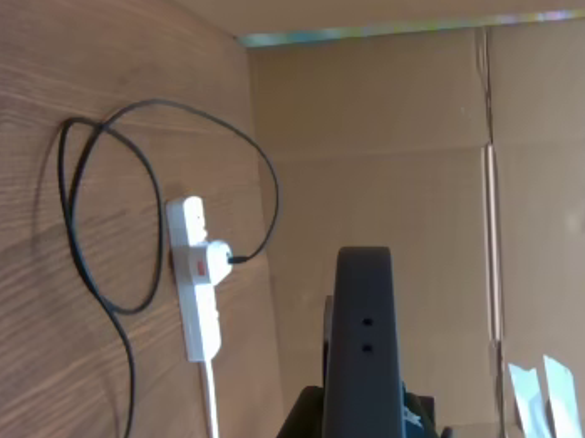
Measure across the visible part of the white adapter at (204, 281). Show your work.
Real span ≈ 20.7 cm
Opposite edges: (193, 196), (215, 354)
Span in pixels = √((215 − 193)² + (354 − 196)²) = 160 px
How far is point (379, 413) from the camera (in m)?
0.08
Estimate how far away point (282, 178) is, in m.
1.04
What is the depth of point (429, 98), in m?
0.99
